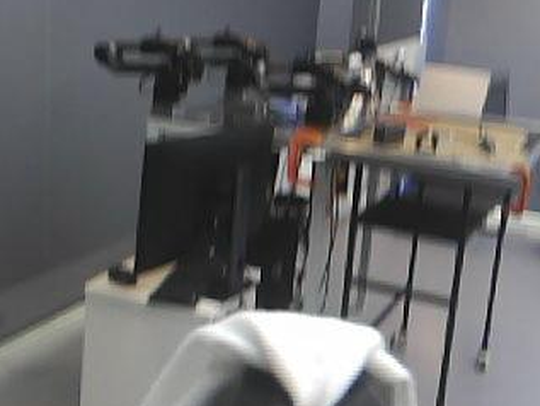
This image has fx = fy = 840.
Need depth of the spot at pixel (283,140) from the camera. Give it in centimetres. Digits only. 270.8
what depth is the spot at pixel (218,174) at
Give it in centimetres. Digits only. 236.3
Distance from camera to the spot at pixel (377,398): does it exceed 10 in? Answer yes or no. No
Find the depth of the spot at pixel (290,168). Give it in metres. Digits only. 2.692
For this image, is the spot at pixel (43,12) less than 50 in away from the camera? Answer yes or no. No
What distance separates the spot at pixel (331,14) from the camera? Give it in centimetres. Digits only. 562.7
